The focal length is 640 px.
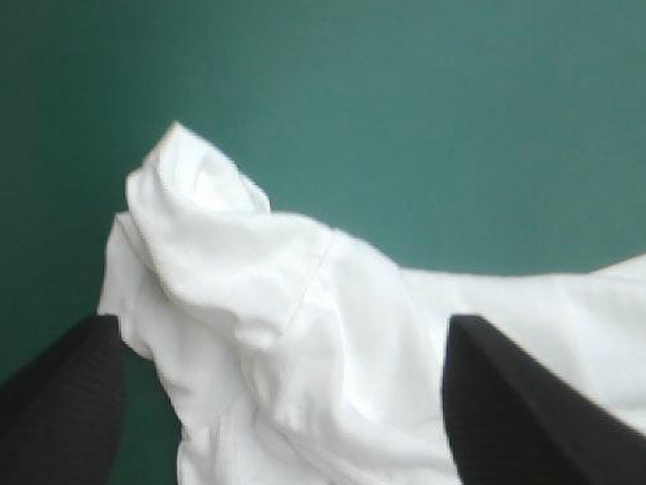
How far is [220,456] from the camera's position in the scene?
10.56 inches

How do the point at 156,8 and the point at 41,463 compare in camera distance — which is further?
the point at 156,8

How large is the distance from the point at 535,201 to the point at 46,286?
22.8 cm

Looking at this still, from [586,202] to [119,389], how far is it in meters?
0.259

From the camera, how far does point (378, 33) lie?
0.316m

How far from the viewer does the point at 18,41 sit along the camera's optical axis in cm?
29.6

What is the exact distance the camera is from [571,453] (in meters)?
0.078

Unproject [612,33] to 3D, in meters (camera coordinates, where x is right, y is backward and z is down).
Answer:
(0.144, -0.326, -0.105)

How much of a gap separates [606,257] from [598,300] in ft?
0.104

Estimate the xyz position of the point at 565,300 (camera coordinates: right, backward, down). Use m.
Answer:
(0.103, -0.287, 0.024)

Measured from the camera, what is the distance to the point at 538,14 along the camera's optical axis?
0.322m

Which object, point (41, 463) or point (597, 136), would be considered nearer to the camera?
point (41, 463)

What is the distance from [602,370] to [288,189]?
0.500ft

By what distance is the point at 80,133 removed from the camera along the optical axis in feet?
0.961

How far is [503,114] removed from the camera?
1.052ft

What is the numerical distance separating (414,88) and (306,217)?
0.281 feet

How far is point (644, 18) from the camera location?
1.067ft

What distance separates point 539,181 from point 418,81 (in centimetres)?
7.5

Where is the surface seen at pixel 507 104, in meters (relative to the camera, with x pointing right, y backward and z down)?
(0.091, -0.321, -0.068)

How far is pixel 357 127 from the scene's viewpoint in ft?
1.023
